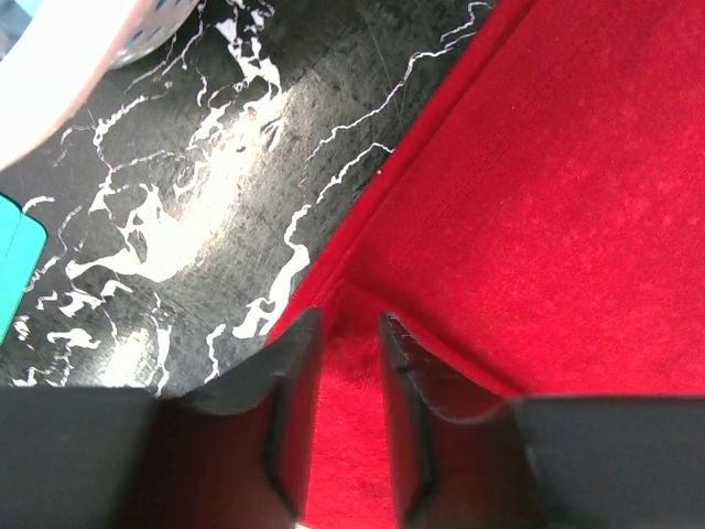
Q1. Would a gripper entering from the left border of the photo reach the teal cloth at (23,236) sooner than one entering from the right border?
A1. Yes

Q2. Suppose another picture is butted against this photo's right edge. Is the teal cloth at (23,236) nearer that shared border than the opposite edge?
A2. No

